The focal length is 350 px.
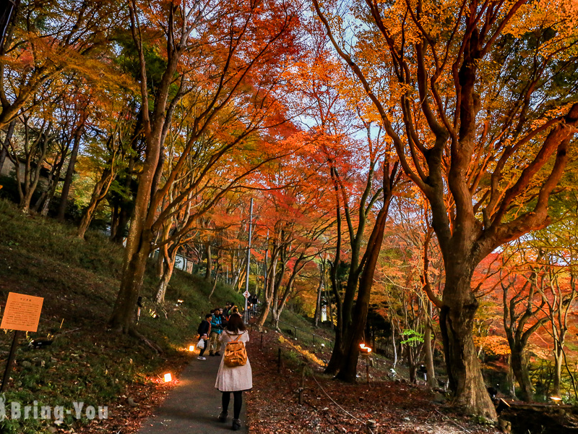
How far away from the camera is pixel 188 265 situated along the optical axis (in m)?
35.4

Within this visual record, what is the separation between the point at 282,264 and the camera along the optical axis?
22.2 m

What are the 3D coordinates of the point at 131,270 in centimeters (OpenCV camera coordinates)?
(-383, 130, 857)

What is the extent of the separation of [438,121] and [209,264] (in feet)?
65.5

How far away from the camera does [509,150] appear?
6924 millimetres

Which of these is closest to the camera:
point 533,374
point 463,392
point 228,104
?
point 463,392

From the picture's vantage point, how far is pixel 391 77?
882 centimetres

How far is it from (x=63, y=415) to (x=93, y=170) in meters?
17.7

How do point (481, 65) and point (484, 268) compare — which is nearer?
point (481, 65)

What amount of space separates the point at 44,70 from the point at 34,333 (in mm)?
7594

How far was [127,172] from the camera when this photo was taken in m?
19.5

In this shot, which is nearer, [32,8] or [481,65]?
[481,65]

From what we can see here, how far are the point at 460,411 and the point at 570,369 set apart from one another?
20.4m

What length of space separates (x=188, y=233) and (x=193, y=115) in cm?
896

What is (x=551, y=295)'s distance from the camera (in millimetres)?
18836

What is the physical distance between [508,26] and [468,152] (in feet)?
8.01

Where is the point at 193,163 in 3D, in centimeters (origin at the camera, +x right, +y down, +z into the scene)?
(-391, -218, 1430)

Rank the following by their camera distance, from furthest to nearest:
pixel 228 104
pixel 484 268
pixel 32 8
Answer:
pixel 484 268
pixel 228 104
pixel 32 8

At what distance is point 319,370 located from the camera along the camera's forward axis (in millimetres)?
12734

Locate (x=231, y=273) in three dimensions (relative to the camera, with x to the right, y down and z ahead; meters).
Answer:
(-6.03, 5.99, 36.70)

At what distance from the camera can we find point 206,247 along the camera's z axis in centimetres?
2563

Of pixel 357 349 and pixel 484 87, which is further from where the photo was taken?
pixel 357 349

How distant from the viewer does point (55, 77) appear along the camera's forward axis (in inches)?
452
